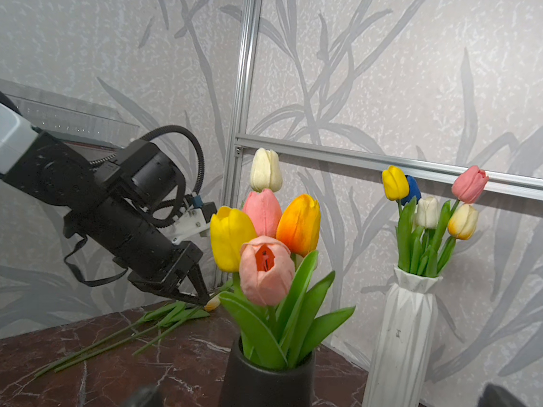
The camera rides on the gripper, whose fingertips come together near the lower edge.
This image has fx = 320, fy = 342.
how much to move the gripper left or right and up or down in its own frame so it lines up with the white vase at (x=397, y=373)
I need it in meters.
0.119 m right, 0.309 m down.
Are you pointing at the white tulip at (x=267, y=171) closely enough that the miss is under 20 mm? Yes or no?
No.
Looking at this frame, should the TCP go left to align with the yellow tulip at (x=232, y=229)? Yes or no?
Yes.
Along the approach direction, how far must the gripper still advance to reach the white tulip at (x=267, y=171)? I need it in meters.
0.225 m.
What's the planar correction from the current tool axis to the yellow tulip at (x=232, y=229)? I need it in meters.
0.057 m left, 0.020 m down.
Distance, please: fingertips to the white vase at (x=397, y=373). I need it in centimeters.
41.7 cm.
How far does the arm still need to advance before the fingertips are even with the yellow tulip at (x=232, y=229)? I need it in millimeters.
135 mm.
